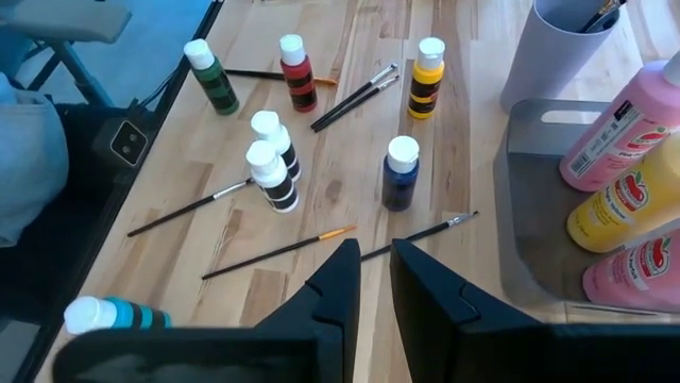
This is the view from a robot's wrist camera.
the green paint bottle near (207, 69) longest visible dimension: 9.9 cm
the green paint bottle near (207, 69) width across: 3.0 cm
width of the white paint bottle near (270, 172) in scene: 3.1 cm
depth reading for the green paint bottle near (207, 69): 39.0 cm
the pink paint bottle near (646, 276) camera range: 24.5 cm
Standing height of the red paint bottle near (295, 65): 9.7 cm
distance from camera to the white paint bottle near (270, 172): 31.7 cm
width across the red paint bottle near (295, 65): 3.2 cm
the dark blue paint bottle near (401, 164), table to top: 9.8 cm
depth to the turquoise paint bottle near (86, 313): 25.3 cm
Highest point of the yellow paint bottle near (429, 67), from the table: 9.7 cm
